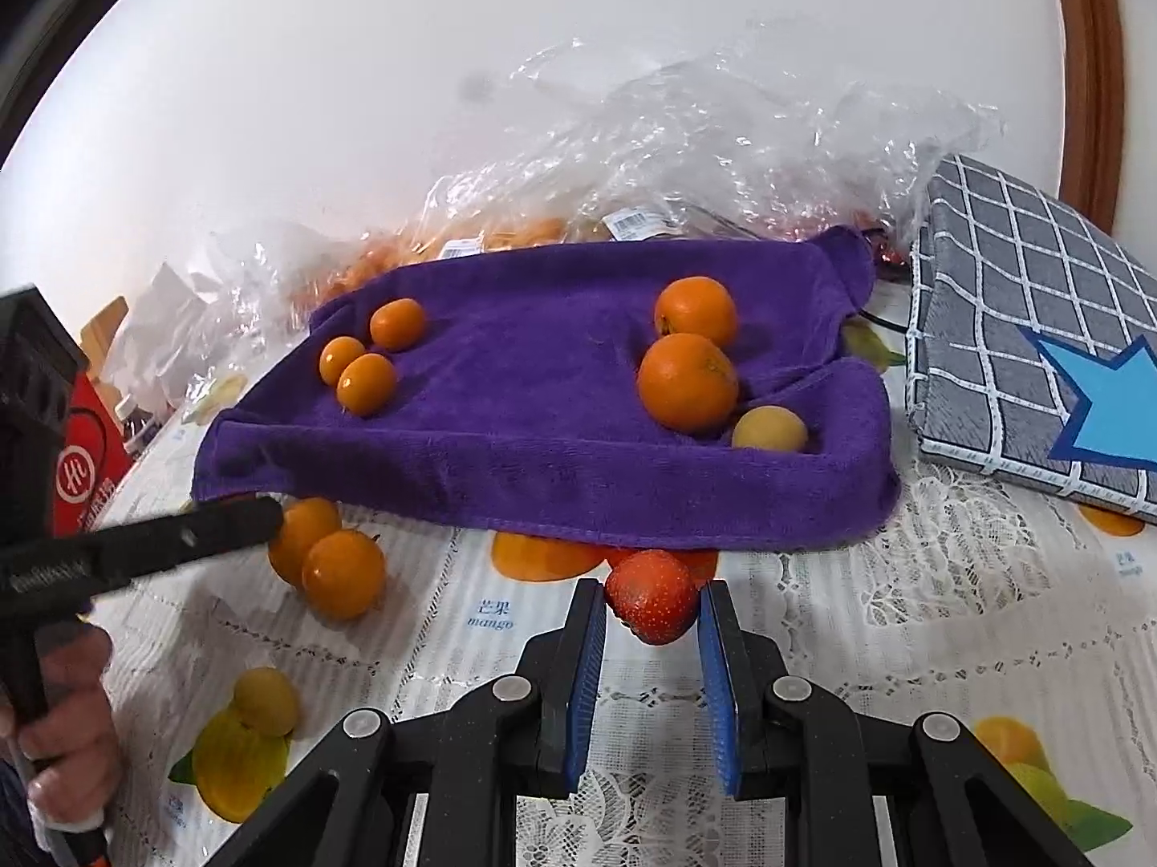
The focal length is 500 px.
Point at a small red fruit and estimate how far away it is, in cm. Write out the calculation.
Position in the image: (652, 594)
Endpoints: (623, 560), (686, 629)
Span in pixels = √((686 − 623)² + (629 − 560)²) = 93 px
Real span ≈ 2.2 cm
Depth = focal length × real span / span in pixels = 500 × 2.2 / 93 = 11.8 cm
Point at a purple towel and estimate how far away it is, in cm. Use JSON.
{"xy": [514, 420], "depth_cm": 22.4}
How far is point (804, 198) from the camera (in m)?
0.302
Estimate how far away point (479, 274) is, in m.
0.328
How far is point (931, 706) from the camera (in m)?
0.113
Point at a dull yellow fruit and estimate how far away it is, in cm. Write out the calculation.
Position in the image: (769, 427)
Endpoints: (737, 424), (807, 431)
Span in pixels = √((807 − 737)² + (431 − 424)²) = 70 px
Real span ≈ 2.5 cm
Depth = focal length × real span / span in pixels = 500 × 2.5 / 70 = 17.9 cm
